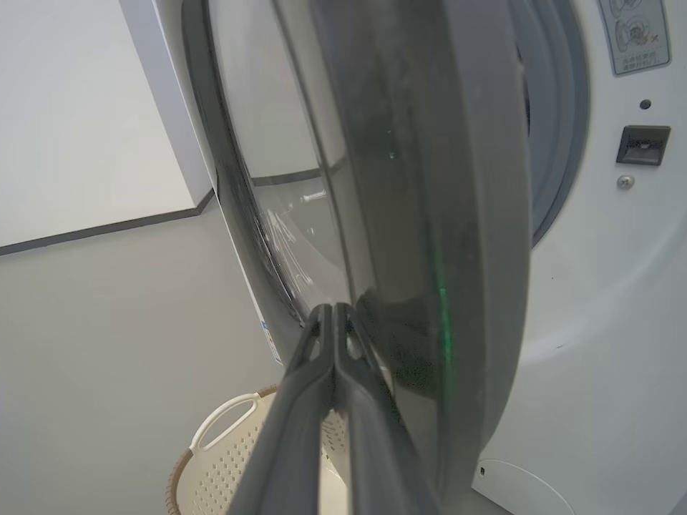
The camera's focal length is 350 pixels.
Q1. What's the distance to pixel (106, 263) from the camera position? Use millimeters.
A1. 1204 mm

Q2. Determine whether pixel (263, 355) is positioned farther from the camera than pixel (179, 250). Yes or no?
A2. no

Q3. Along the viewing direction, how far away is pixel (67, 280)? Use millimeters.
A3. 1129 mm

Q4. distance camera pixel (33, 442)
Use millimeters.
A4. 578 mm

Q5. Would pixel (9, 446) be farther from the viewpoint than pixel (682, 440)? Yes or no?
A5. yes

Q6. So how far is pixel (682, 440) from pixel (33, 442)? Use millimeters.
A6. 880 mm

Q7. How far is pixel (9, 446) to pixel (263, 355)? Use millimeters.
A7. 487 mm

